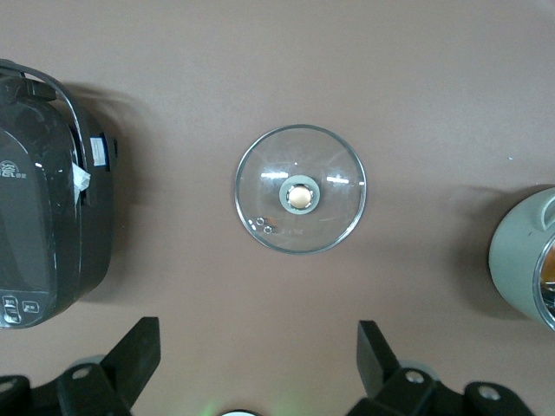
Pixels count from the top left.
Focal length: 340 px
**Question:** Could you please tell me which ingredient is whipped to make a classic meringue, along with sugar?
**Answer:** Egg whites

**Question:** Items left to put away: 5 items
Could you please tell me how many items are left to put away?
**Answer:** There are 5 items left to put away.

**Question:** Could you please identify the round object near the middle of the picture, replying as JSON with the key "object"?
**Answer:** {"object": "glass lid"}

**Question:** I'd like to know the distance between point x=240, y=368 and the lid at x=300, y=199.
**Answer:** 388 millimetres.

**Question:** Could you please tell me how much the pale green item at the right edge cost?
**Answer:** I can't tell its price from the photo.

**Question:** Which object has the greater depth, point x=240, y=368 or point x=521, y=221?
**Answer:** Point x=240, y=368.

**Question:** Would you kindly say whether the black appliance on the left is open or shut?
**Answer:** It is shut.

**Question:** Can you tell how far point x=101, y=122 is from the camera?
**Answer:** 612 millimetres.

